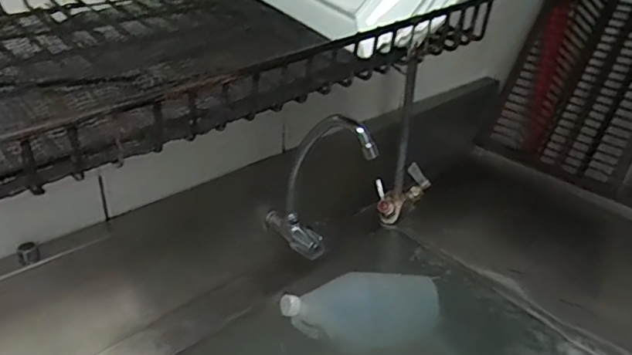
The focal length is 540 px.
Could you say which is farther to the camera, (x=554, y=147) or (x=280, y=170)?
(x=554, y=147)

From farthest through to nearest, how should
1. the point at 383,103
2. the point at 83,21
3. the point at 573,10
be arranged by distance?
the point at 573,10 → the point at 383,103 → the point at 83,21

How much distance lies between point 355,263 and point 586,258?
630mm

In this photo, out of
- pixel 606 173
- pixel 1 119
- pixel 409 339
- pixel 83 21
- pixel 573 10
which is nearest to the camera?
pixel 1 119

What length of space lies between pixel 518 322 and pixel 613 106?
65.9 centimetres

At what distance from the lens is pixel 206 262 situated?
2.796ft

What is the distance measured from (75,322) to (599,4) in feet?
4.169

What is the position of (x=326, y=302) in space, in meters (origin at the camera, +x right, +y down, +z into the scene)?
(0.017, 0.203, 0.866)

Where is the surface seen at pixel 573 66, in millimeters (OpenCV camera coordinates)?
(652, -280, 1358)

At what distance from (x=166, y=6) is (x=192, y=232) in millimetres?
395

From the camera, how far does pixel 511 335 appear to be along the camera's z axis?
2.725ft

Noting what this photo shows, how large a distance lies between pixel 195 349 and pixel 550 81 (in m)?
1.052

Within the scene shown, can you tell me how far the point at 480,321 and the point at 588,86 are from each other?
0.762 m

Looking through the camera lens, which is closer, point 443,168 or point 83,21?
point 83,21

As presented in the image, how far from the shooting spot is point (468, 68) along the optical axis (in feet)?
3.974

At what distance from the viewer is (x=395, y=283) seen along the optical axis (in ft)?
2.908

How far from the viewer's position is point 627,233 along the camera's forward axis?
3.670 ft

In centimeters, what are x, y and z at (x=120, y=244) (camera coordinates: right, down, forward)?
(-28.9, 9.9, 79.7)

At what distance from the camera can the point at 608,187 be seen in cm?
111.5

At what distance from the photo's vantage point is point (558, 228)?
4.217ft

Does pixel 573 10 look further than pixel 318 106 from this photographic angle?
Yes

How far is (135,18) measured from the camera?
52.6 cm

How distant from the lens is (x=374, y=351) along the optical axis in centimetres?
84.3
